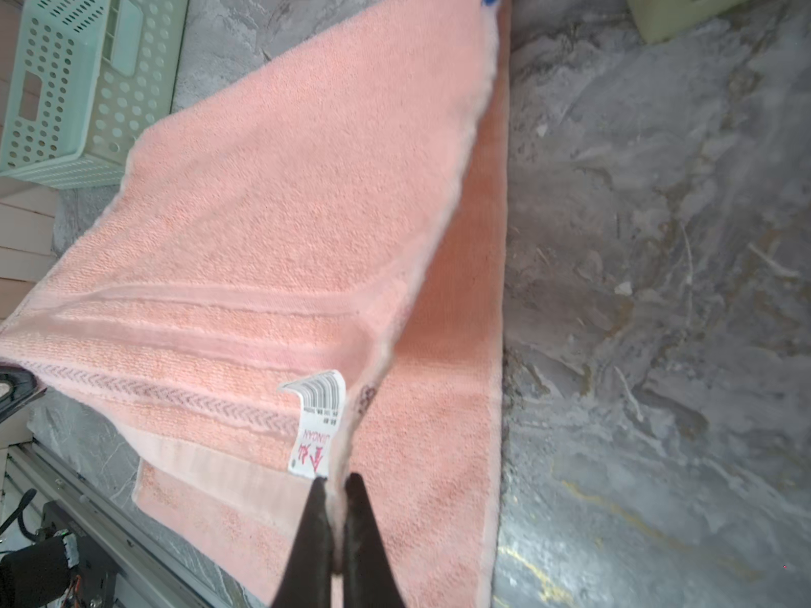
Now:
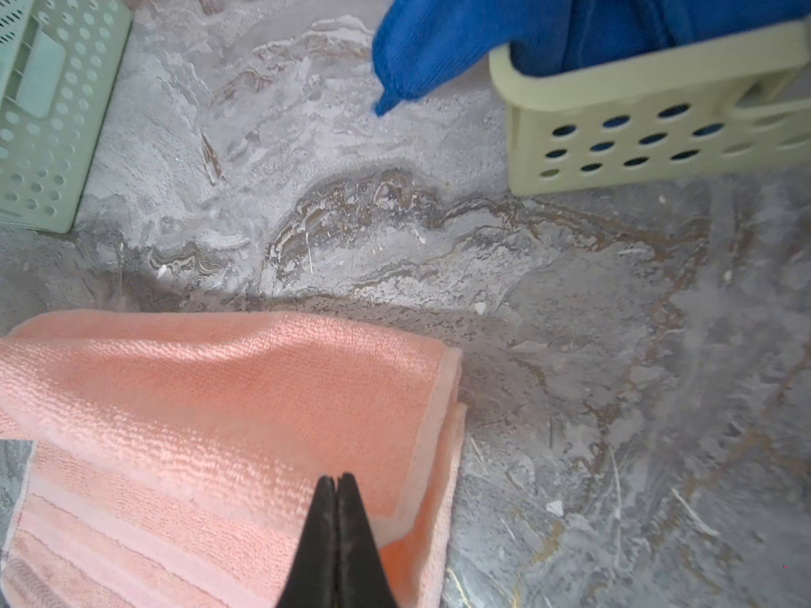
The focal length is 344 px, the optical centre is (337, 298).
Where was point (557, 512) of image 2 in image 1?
[626, 292]
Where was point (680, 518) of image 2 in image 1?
[757, 268]
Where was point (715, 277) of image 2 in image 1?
[803, 27]
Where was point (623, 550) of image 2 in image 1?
[695, 310]
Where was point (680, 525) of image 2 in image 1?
[757, 275]
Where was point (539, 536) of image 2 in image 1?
[608, 317]
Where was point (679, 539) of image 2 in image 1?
[755, 287]
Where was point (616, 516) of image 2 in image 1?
[687, 282]
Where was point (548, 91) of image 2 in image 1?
out of view
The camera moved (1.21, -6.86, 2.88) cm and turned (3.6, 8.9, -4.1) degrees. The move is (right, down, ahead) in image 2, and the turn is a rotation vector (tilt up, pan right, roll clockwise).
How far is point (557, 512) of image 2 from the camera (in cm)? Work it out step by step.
In image 1: (626, 292)
Lens distortion: small, but non-square pixels can throw off triangulation
Depth ≈ 14.6 cm
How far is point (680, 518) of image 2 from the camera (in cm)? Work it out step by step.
In image 1: (757, 268)
Lens distortion: small, but non-square pixels can throw off triangulation
Depth ≈ 13.0 cm
